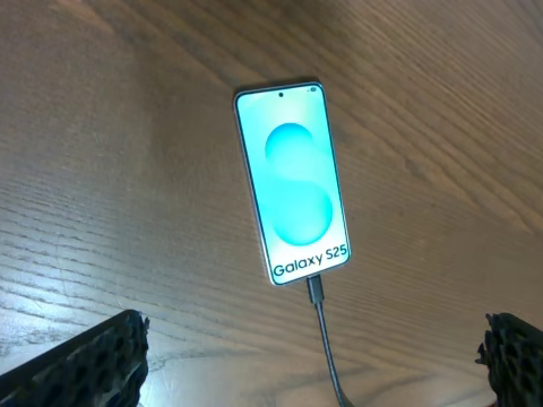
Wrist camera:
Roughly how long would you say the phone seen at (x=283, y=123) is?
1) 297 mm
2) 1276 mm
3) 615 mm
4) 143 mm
4
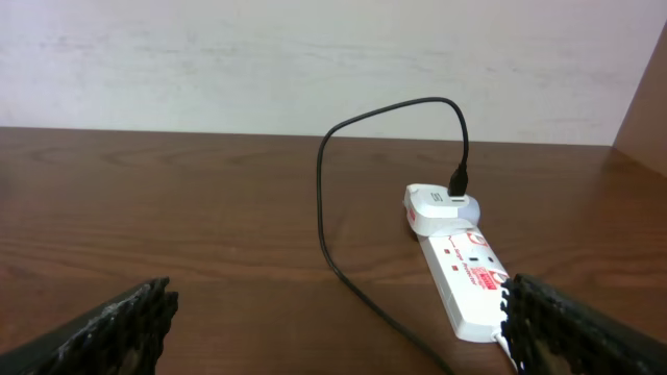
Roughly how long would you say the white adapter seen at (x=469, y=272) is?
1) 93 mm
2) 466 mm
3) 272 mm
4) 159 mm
4
